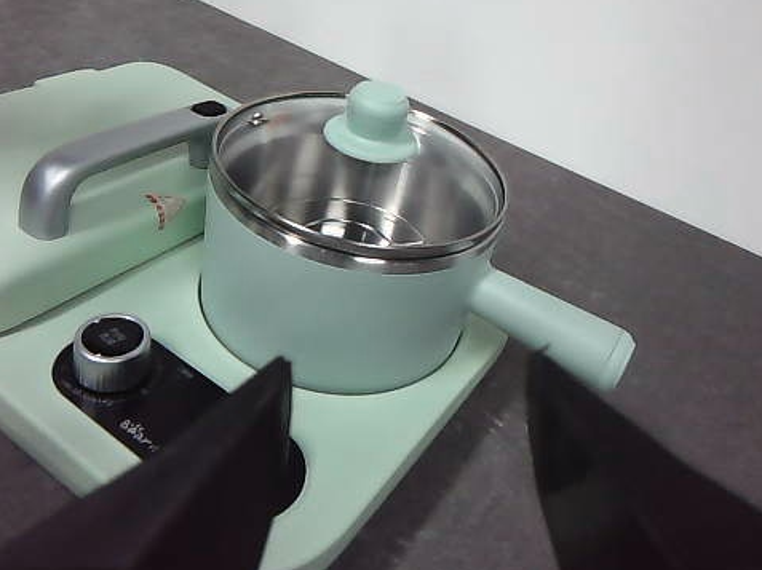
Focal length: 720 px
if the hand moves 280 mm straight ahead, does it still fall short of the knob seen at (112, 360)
No.
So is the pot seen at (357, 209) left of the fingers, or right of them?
Left.
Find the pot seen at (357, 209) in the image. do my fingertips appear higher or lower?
Lower.
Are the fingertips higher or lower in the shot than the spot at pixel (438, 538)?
Higher.
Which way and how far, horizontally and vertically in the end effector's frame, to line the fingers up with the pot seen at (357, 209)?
Left: 31 mm, then down: 86 mm.
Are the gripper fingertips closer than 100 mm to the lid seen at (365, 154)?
No.
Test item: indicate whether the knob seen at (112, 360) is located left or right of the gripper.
Left.
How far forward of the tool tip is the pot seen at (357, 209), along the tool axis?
Around 298 mm.
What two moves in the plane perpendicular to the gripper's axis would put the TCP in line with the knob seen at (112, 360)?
Left: 132 mm, then down: 109 mm.
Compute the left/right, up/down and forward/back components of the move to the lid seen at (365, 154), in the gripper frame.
Left: 21 mm, then down: 31 mm, then forward: 232 mm.
